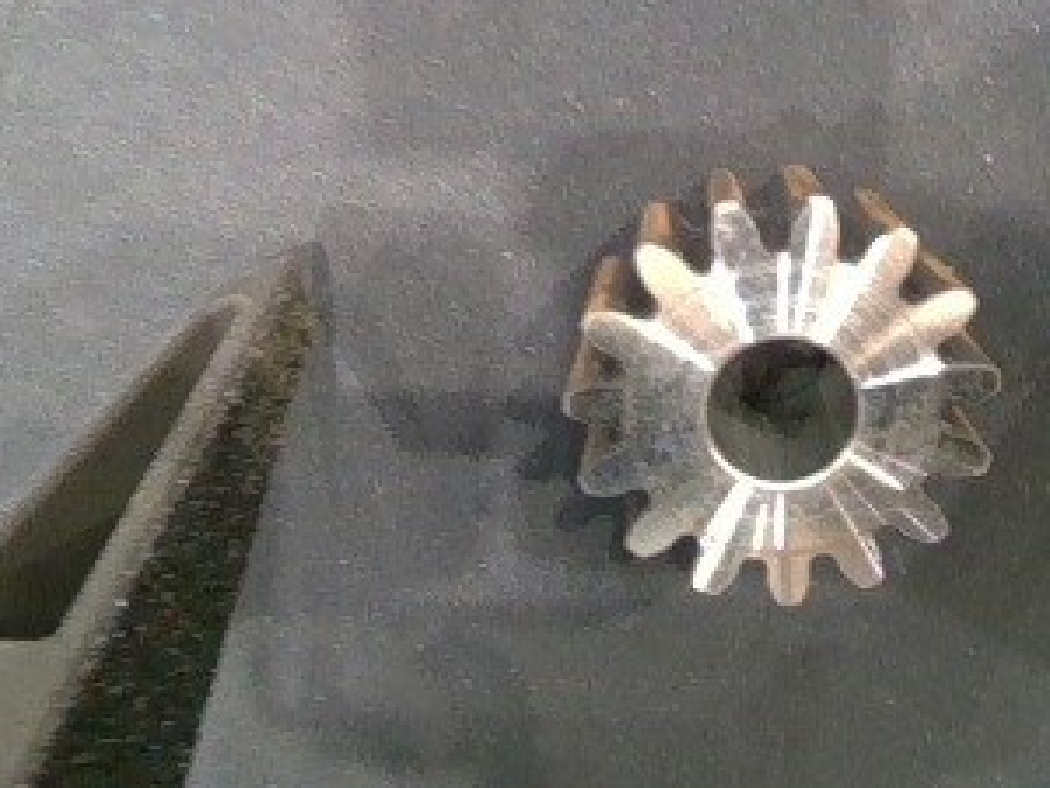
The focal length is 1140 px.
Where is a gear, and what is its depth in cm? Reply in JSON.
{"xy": [771, 397], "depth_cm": 12.3}
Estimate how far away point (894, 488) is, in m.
0.113
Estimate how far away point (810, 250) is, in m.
0.108
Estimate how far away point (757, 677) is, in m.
0.149
